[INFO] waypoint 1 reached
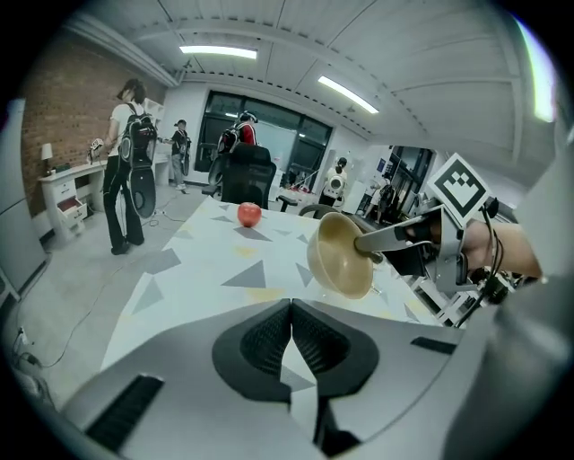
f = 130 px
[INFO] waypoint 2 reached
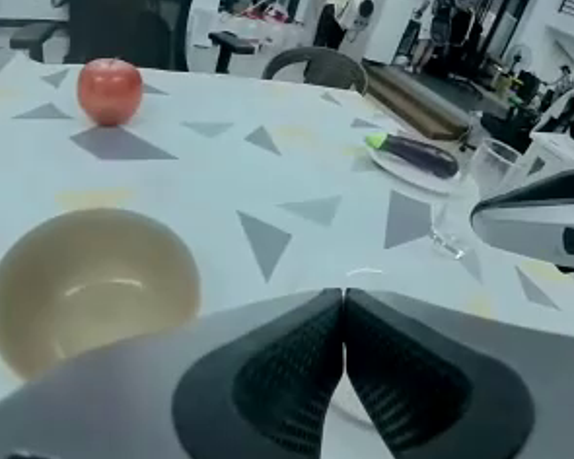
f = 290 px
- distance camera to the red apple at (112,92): 293 mm
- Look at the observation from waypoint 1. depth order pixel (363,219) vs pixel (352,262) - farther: pixel (363,219)
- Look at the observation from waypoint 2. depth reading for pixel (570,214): 119 mm
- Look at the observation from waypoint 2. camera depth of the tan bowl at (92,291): 200 mm
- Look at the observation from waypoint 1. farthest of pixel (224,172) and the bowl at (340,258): pixel (224,172)
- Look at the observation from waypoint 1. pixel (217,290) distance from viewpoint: 206 mm
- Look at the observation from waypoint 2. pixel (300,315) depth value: 97 mm
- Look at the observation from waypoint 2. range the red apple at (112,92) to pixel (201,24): 3098 mm
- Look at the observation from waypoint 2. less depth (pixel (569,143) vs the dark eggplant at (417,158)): the dark eggplant at (417,158)
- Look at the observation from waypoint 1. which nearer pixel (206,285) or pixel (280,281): pixel (206,285)
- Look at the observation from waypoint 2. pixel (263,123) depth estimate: 424 mm
